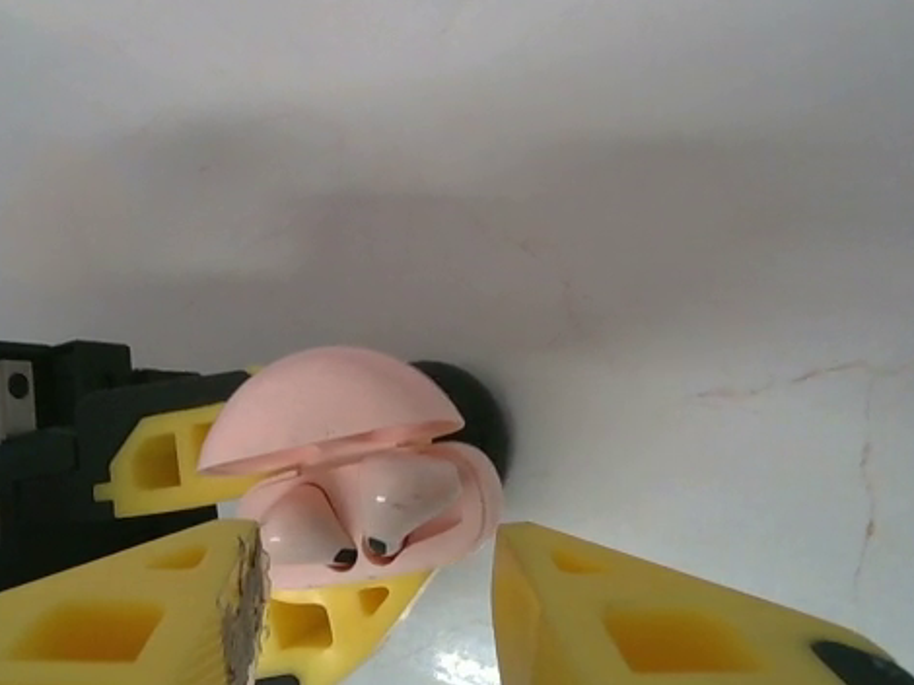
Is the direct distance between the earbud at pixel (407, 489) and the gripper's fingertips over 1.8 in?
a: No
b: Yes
a
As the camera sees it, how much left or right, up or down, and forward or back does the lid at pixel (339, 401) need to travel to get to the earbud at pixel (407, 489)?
0.4 in to the right, 0.5 in down, 0.2 in back
